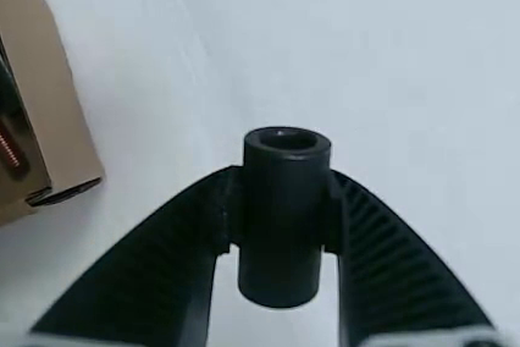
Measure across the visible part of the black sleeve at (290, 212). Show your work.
True span ≈ 4.4 cm
Edge pixels: (285, 307), (295, 127)
Span in the image = √((295 - 285)² + (307 - 127)²) = 180 px
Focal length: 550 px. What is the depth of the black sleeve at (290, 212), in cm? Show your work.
Depth = focal length × true span / span in the image = 550 × 4.4 / 180 = 13.4 cm
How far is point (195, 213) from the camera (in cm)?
11.7
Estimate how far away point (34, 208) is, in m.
0.198
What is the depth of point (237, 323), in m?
0.252
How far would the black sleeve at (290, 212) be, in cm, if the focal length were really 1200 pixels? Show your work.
Depth = focal length × true span / span in the image = 1200 × 4.4 / 180 = 29.3 cm
